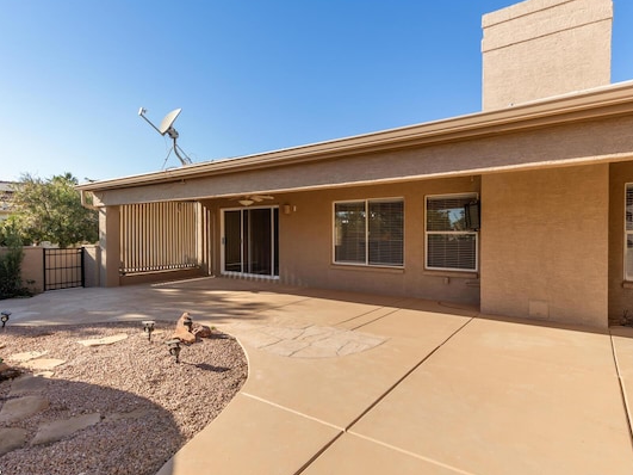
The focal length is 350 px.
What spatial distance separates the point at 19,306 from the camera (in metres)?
7.51

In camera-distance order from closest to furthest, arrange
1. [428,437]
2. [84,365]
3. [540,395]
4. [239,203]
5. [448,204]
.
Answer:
[428,437] → [540,395] → [84,365] → [448,204] → [239,203]

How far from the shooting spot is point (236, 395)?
3.24 meters

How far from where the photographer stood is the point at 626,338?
5237 millimetres

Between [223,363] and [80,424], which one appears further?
[223,363]

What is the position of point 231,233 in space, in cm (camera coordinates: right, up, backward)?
(-305, 15, -1222)

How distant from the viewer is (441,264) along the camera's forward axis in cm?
799

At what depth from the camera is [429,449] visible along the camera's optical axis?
246 centimetres

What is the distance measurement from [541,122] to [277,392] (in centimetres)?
450

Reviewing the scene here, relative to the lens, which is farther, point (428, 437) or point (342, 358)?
point (342, 358)

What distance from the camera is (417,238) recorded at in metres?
8.18

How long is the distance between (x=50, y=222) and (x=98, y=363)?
15.9 metres

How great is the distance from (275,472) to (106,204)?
1080 centimetres

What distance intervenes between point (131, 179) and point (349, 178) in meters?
6.72

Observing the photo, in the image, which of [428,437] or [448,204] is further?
[448,204]

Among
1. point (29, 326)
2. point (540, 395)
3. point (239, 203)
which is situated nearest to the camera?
point (540, 395)

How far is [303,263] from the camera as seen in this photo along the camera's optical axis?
32.9ft

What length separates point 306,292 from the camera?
353 inches

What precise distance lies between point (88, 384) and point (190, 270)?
9403mm

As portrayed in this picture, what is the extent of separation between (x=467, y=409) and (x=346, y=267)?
245 inches

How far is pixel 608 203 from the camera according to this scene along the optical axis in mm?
6054

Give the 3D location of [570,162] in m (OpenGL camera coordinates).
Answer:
(3.15, 0.93, -4.49)

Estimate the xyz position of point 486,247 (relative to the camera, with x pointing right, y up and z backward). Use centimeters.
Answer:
(311, -19, -654)
